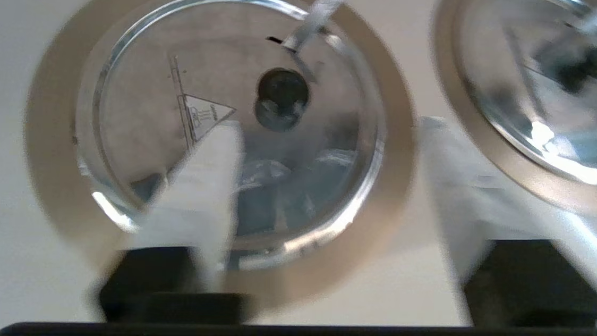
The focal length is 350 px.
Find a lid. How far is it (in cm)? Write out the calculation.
Position in the image: (199, 69)
Endpoints: (91, 55), (371, 181)
Span in the image = sqrt((371 - 91)**2 + (181 - 55)**2) = 307 px
True span ~ 25.0 cm
Depth = focal length * true span / span in the image = 350 * 25.0 / 307 = 28.5 cm
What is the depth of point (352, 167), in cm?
30.5
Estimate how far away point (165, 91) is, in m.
0.283
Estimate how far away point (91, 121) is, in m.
0.248
